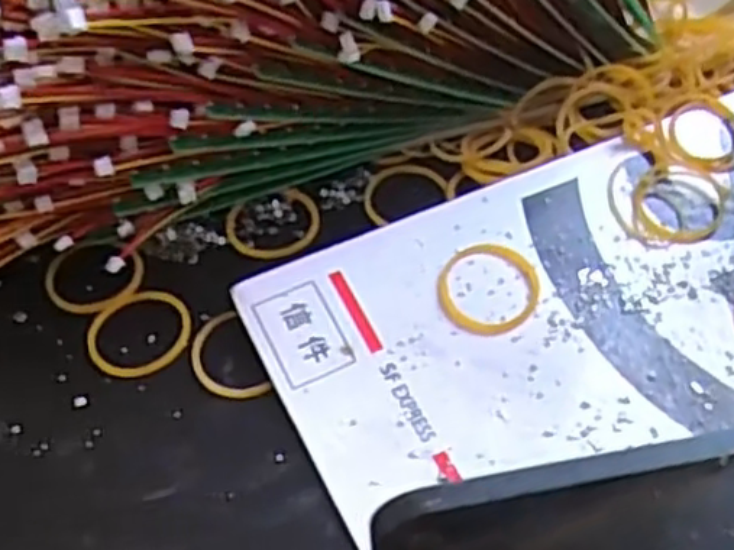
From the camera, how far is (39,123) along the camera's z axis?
0.256m

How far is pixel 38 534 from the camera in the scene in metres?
0.245

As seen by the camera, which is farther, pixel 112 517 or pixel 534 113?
pixel 534 113

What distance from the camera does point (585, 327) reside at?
0.276 meters

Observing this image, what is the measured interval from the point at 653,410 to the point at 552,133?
0.110m

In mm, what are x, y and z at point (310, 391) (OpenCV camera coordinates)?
(-16, 33, 265)

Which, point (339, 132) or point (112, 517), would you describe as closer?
point (112, 517)

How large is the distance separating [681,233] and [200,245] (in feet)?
0.518

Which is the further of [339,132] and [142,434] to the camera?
[339,132]

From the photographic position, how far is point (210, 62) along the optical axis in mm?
274

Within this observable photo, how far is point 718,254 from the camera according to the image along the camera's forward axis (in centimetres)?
29.5

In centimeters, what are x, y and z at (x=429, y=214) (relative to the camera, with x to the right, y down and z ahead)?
(2.0, -2.0, 30.0)

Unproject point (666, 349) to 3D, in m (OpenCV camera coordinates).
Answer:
(0.090, 0.022, 0.273)

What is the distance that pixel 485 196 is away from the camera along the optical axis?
0.305m

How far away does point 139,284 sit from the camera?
0.294m

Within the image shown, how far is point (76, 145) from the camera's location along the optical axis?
0.271 m

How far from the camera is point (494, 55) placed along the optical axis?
310 mm

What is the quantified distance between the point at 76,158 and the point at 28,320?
5.4cm

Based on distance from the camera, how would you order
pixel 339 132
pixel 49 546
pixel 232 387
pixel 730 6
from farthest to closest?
1. pixel 730 6
2. pixel 339 132
3. pixel 232 387
4. pixel 49 546

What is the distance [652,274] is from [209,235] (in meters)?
0.144

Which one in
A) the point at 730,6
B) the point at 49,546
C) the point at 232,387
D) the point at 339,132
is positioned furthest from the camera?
the point at 730,6

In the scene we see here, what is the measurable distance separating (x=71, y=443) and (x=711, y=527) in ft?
0.629

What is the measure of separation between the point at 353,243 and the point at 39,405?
10.5 centimetres
